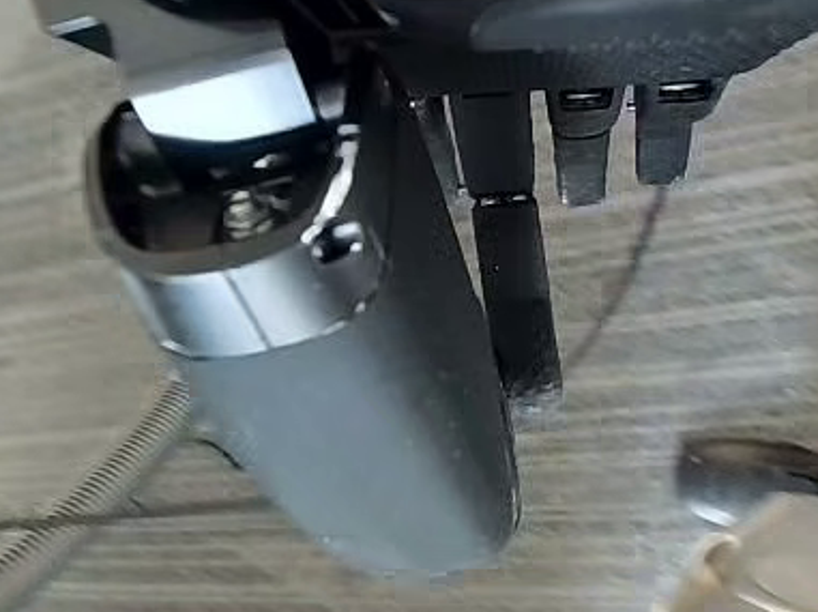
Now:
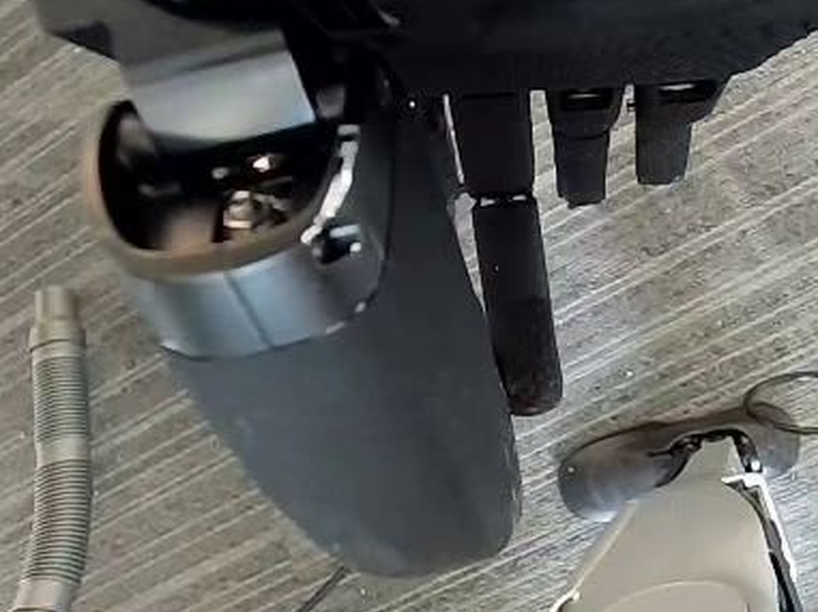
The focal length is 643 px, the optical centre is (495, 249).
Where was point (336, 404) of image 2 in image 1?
on the gripper
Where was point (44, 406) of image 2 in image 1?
hidden
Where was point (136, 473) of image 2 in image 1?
hidden
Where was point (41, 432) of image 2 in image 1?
hidden
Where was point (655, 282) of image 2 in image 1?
out of view
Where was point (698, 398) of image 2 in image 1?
out of view
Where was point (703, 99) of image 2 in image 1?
on the gripper
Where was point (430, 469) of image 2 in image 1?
on the gripper
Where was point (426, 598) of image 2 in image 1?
hidden
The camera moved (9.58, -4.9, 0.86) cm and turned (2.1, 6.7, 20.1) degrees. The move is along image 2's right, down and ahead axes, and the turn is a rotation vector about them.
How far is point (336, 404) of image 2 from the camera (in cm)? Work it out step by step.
In image 1: it moves with the camera, so can't triangulate
Depth ≈ 7.0 cm
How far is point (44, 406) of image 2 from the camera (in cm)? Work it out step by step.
In image 1: hidden, so can't triangulate
Depth ≈ 62.2 cm
